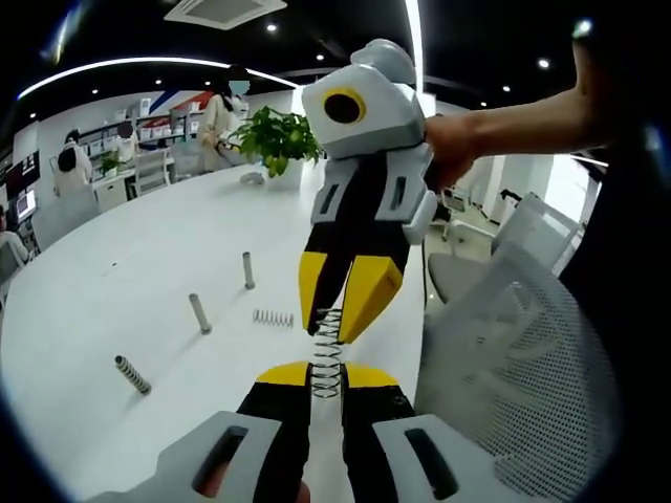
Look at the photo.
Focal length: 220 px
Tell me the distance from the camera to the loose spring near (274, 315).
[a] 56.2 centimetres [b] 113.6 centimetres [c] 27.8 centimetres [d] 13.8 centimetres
[c] 27.8 centimetres

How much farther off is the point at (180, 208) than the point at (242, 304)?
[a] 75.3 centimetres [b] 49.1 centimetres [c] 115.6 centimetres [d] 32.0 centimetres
[d] 32.0 centimetres

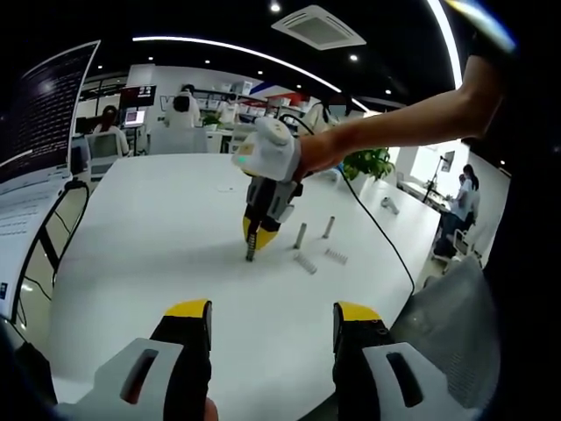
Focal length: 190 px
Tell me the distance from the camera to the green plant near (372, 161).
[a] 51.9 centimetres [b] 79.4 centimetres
[b] 79.4 centimetres

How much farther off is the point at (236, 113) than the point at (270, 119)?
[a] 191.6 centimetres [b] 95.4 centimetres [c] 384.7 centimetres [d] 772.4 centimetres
[c] 384.7 centimetres

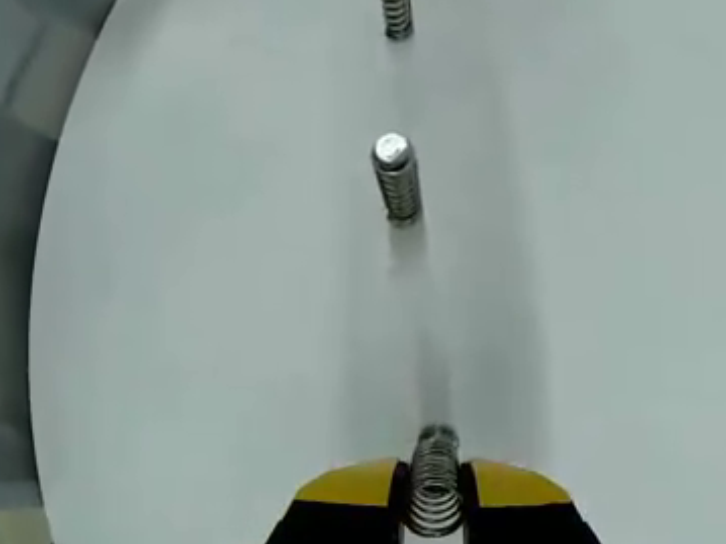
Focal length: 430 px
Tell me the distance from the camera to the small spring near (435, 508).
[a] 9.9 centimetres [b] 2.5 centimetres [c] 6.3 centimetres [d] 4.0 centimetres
[a] 9.9 centimetres

